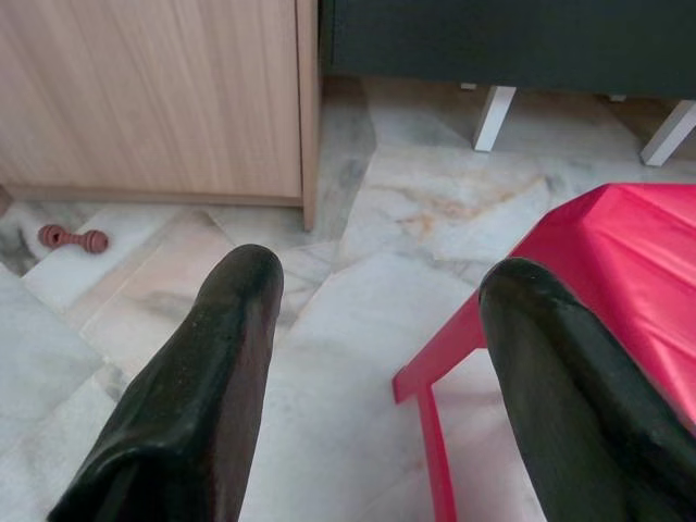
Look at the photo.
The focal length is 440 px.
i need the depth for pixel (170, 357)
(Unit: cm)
6.3
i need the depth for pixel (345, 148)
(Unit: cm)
94.9
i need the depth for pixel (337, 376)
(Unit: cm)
66.3
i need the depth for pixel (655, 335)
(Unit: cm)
22.5
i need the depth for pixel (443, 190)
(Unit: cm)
90.2
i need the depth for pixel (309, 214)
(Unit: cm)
78.2
